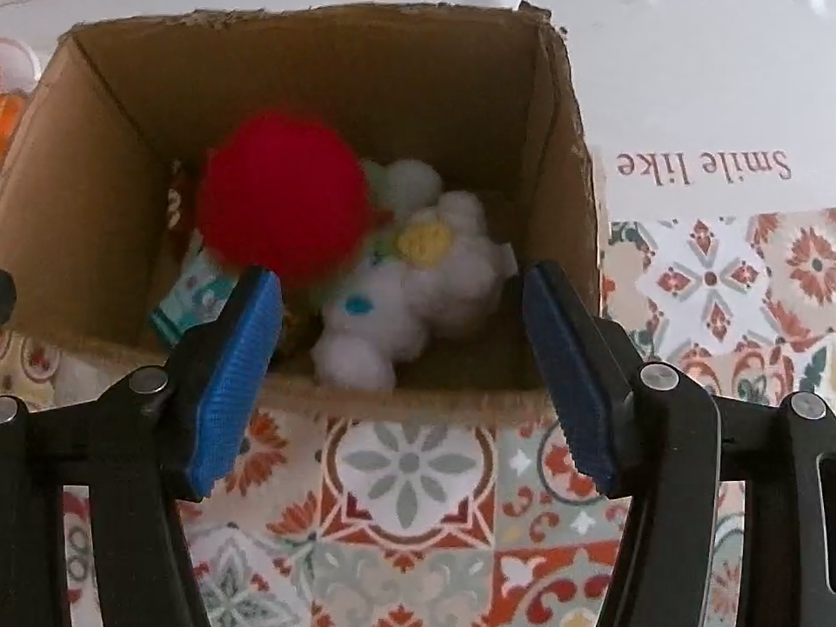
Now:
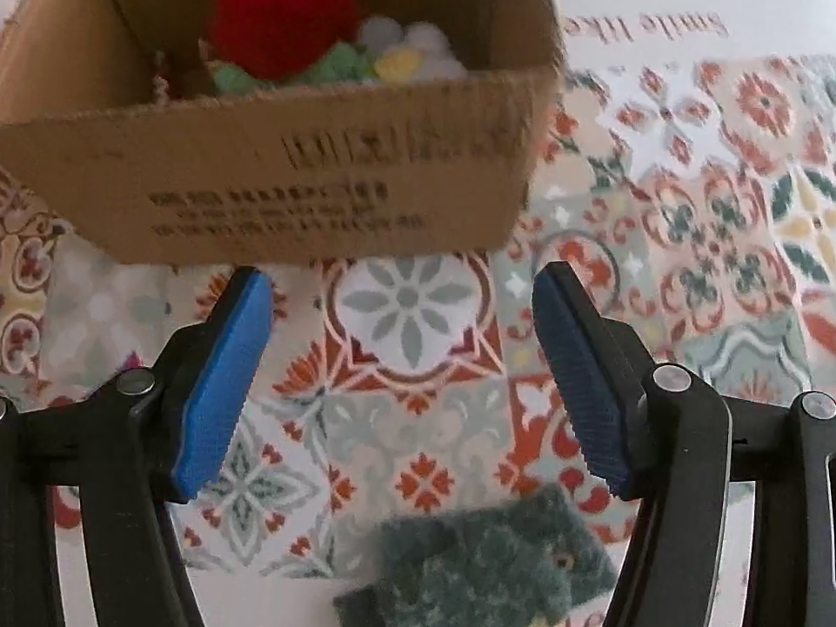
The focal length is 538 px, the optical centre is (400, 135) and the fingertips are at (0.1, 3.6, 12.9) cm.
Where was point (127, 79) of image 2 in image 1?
[139, 193]
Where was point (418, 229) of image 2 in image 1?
[429, 398]
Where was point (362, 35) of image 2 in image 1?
[390, 189]
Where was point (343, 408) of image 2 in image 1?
[331, 555]
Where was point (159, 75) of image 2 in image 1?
[174, 187]
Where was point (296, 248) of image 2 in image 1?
[302, 401]
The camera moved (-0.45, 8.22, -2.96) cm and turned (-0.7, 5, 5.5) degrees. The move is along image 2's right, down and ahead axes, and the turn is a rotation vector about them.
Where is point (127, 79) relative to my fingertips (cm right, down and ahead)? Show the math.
Match in image 1: (139, 193)
Lens distortion: too large to triangulate
Estimated depth ≈ 31.2 cm
Right of the camera ≈ -17.5 cm
Down from the camera ≈ -3.6 cm
Offset = (right, down, depth) - fingertips = (-17.5, -3.6, 31.2) - (0.1, 3.6, 12.9) = (-17.6, -7.2, 18.3) cm
Between the fingers? no
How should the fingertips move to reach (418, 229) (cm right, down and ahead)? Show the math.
Match in image 1: (429, 398)
Lens distortion: too large to triangulate
Estimated depth ≈ 24.8 cm
Right of the camera = (x - centre x) × depth / focal length = (418 - 400) × 24.8 / 538 = 0.8 cm
Down from the camera = (y - centre y) × depth / focal length = (229 - 135) × 24.8 / 538 = 4.3 cm
Offset = (right, down, depth) - fingertips = (0.8, 4.3, 24.8) - (0.1, 3.6, 12.9) = (0.7, 0.7, 11.9) cm
Between the fingers? no
